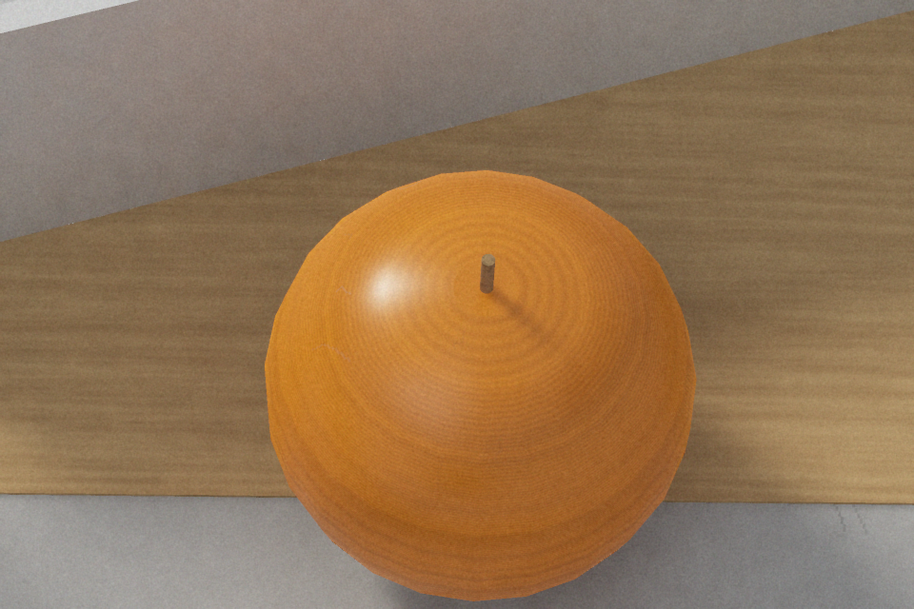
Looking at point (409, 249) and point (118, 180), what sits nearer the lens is point (409, 249).
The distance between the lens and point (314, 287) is 18.9 inches.
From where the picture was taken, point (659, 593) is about 20.6 inches away.
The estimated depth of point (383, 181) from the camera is 22.4 inches.
